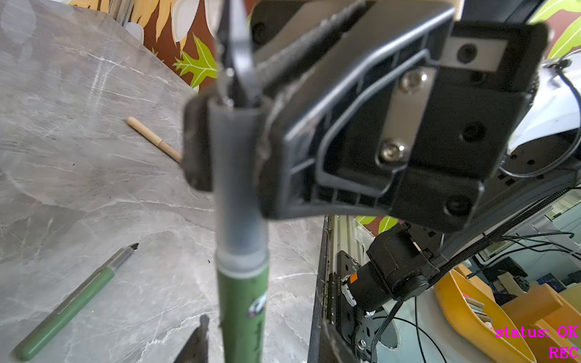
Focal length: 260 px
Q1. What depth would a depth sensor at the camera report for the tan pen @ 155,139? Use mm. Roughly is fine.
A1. about 398 millimeters

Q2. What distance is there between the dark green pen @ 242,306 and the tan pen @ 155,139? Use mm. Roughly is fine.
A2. about 408 millimeters

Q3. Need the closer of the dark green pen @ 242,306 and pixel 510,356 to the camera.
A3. the dark green pen @ 242,306

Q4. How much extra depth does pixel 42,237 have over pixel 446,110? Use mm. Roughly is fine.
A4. about 112 millimeters

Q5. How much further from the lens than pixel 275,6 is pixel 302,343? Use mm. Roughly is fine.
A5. about 228 millimeters

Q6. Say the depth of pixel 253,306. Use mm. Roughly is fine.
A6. about 56 millimeters

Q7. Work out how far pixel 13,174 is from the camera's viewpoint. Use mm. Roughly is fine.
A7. about 230 millimeters

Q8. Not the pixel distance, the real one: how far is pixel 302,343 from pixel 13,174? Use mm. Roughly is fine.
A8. about 362 millimeters

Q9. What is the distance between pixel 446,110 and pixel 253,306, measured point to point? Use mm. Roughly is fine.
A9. about 90 millimeters

